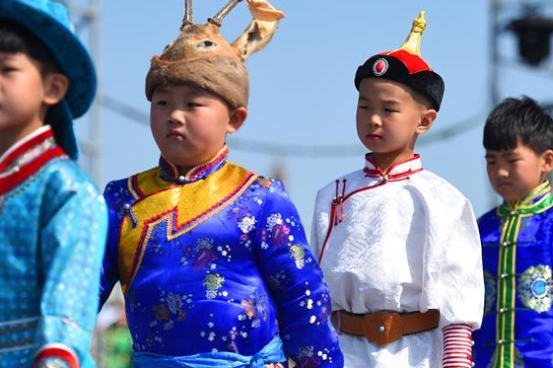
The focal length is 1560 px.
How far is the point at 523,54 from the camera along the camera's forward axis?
1548 centimetres

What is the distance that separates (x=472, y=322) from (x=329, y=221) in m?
0.59

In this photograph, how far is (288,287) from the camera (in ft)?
13.4

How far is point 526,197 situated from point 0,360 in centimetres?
283

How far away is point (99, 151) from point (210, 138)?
9.06 meters

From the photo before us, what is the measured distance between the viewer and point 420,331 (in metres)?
4.88

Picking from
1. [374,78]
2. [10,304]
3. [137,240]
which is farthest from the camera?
[374,78]

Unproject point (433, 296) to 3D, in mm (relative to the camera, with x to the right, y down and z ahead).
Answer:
(485, 348, 4801)

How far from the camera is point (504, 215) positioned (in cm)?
572

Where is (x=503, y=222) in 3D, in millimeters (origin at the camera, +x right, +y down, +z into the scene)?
(834, 141, 5706)

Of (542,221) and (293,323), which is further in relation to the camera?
(542,221)

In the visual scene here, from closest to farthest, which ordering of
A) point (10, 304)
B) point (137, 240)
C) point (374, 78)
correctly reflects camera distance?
point (10, 304) < point (137, 240) < point (374, 78)

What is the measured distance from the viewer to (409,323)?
4867 mm

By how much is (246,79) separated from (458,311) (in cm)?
105

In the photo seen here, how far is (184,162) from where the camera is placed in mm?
4164

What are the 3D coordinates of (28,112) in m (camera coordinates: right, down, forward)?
(-0.55, -0.16, 3.44)

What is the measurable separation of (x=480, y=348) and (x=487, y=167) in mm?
702

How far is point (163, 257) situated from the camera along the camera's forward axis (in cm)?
405

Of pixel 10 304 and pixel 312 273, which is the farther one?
pixel 312 273

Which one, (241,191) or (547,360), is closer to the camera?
(241,191)

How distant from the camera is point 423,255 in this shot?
15.9 ft

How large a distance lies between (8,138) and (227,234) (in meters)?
0.77

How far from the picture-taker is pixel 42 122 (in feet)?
11.6
